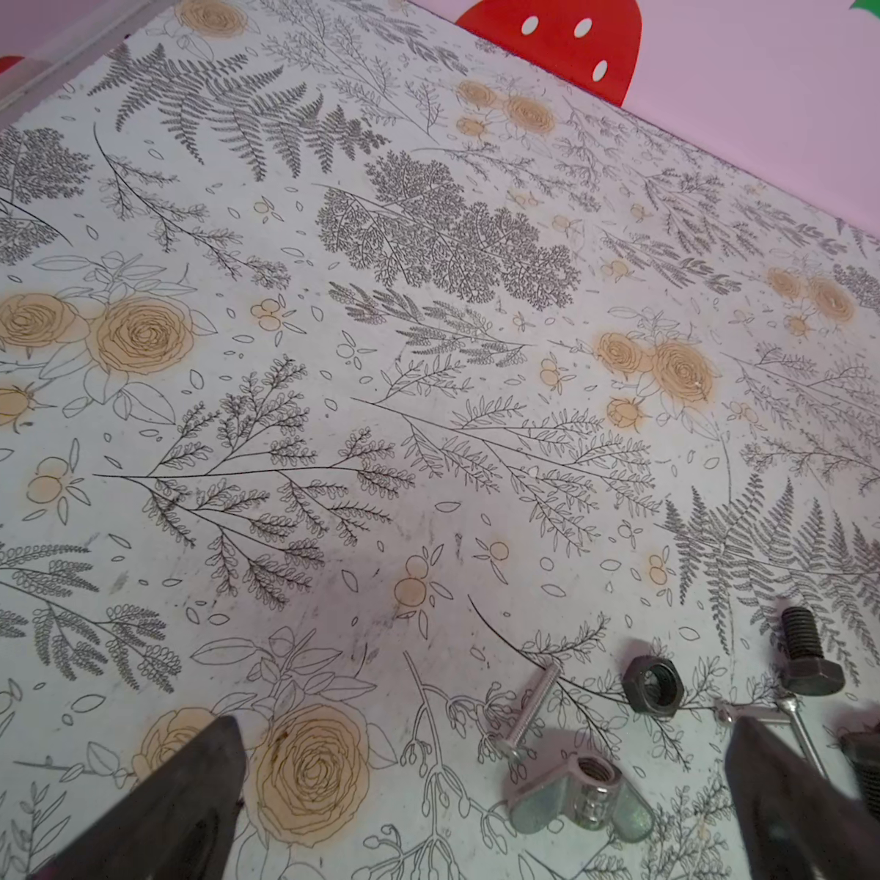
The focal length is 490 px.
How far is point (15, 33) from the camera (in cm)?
30.1
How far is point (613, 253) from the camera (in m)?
0.326
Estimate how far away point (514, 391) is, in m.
0.258
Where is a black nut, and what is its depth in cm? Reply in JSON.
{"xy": [652, 683], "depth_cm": 20.8}
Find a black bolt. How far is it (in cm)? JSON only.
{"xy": [813, 676], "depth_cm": 20.7}
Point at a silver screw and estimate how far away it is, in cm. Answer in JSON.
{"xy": [505, 743], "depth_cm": 18.2}
